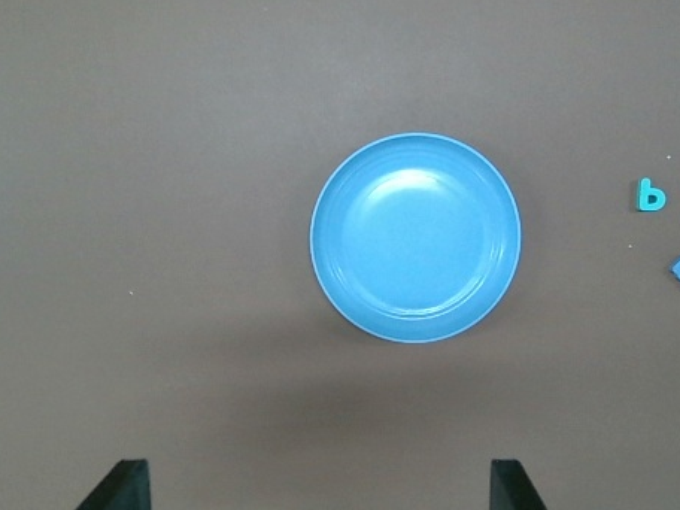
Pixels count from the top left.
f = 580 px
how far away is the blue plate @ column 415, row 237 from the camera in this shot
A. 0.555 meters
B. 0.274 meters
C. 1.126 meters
A
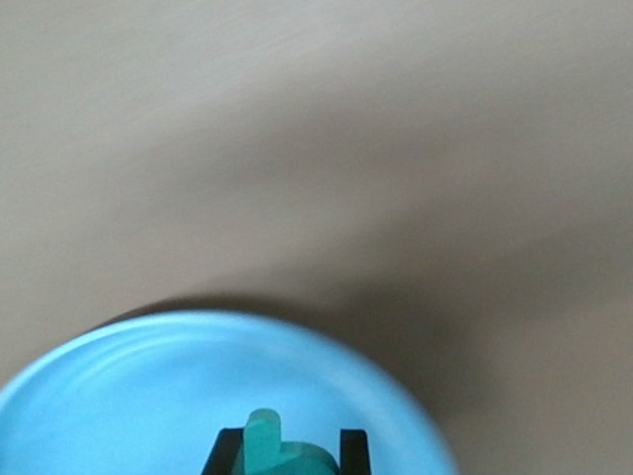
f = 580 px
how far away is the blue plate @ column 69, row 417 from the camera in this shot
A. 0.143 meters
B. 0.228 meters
B
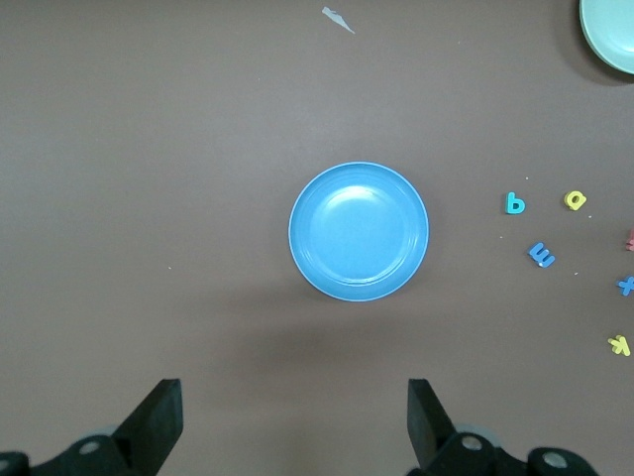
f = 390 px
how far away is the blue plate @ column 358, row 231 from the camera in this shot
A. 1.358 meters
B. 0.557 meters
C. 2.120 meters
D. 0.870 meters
B
